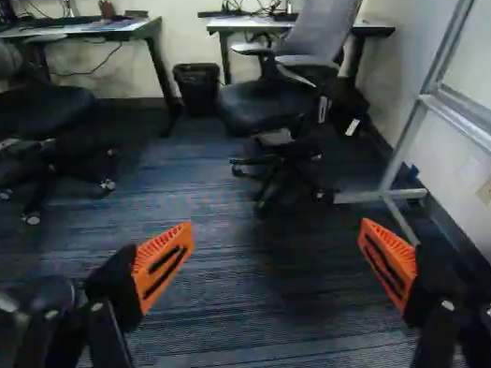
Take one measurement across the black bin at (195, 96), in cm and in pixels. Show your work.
Actual size ≈ 45.4 cm
Opposite edges: (195, 63), (195, 117)
Apparent size = 117 - 63 = 54 px
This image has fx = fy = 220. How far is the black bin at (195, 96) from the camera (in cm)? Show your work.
Depth = focal length · actual size / apparent size = 220 · 45.4 / 54 = 185.0 cm
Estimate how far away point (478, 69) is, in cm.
66.6
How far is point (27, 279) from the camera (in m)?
0.93
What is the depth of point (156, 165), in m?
1.52
